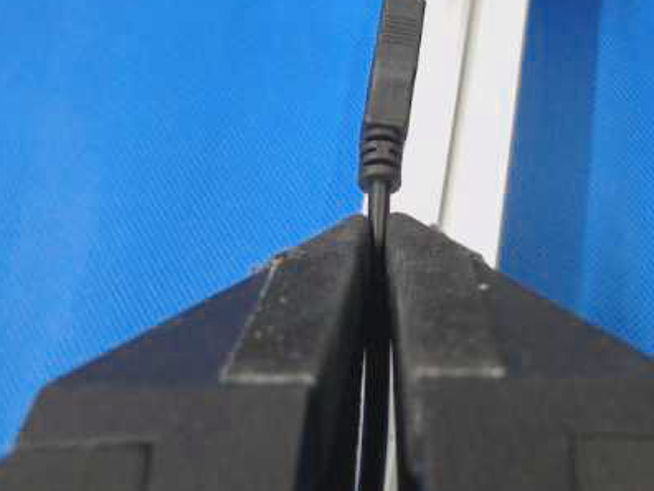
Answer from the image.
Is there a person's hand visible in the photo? No, there is no hand in view.
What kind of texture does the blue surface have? A fine woven texture
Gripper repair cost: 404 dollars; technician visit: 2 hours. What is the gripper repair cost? 404 dollars
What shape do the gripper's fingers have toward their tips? They taper toward narrow tips.
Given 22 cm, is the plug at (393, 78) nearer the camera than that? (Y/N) Y
